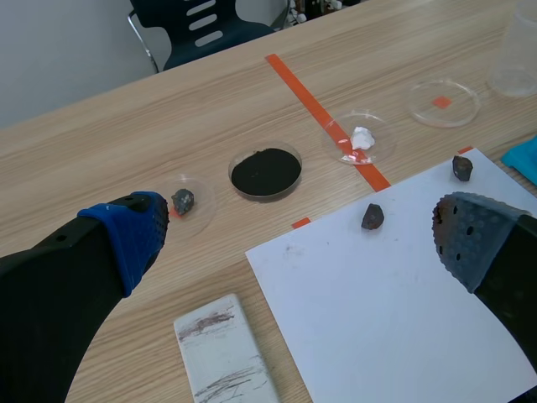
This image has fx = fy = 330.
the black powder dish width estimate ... 86 millimeters
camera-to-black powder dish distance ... 399 millimeters
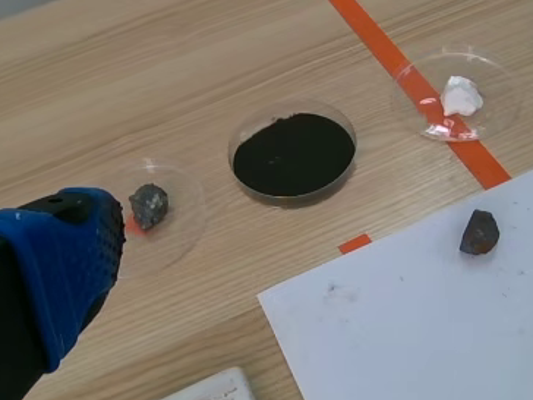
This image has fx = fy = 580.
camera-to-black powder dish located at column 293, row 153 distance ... 403 millimeters
